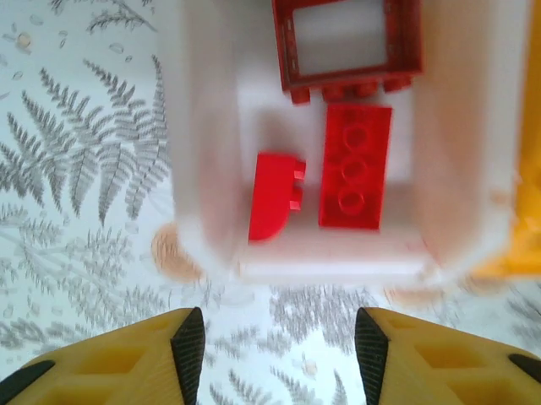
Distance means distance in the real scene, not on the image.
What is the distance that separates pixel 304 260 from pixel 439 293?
100 mm

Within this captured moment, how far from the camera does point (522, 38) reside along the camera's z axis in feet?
0.33

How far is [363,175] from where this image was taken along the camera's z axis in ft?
0.54

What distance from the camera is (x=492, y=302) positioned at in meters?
0.20

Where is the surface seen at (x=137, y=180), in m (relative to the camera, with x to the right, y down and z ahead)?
(-0.086, -0.014, 0.207)

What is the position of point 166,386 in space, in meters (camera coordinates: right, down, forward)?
(-0.022, 0.037, 0.066)

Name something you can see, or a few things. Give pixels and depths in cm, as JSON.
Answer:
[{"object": "white bin", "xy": [203, 169], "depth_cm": 13.1}]

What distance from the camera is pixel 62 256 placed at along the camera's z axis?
8.83 inches

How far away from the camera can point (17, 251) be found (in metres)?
0.23

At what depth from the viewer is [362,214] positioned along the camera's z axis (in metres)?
0.17

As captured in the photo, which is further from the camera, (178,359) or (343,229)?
(343,229)

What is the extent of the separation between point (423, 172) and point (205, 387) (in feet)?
0.67

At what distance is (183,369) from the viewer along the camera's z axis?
76mm

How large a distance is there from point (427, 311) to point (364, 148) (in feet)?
0.38

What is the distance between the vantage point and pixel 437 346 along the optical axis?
6.9 centimetres

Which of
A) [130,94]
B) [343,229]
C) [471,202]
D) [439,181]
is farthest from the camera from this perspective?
[130,94]

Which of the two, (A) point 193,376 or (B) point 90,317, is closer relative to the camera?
(A) point 193,376

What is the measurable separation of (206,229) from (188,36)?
74mm
